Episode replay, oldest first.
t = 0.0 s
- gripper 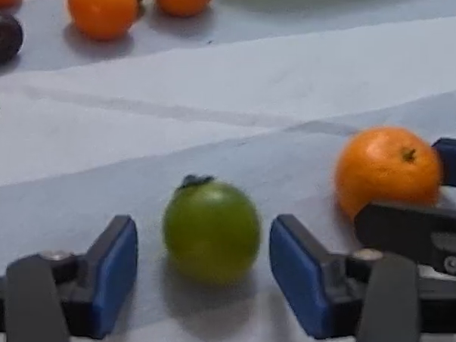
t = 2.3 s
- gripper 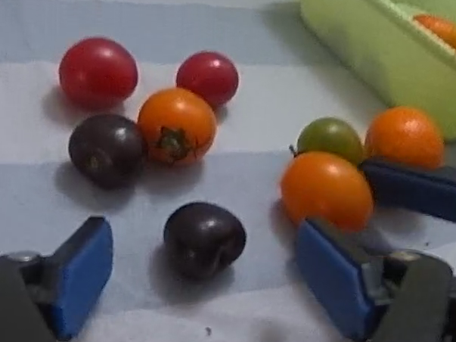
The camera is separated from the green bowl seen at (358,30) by 11.3 in.
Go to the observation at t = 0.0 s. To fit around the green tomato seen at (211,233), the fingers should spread 1.1 in.
